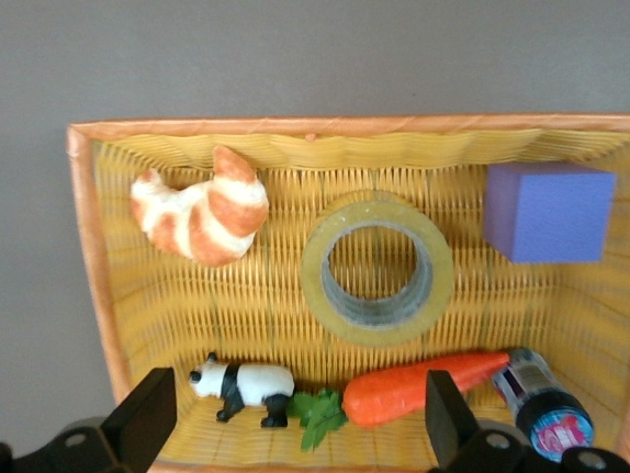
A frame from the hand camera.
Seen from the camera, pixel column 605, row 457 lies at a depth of 3.7 inches.
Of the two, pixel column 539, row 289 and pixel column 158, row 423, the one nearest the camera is pixel column 158, row 423.
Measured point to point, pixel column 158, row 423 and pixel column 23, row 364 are 13.8 inches apart.
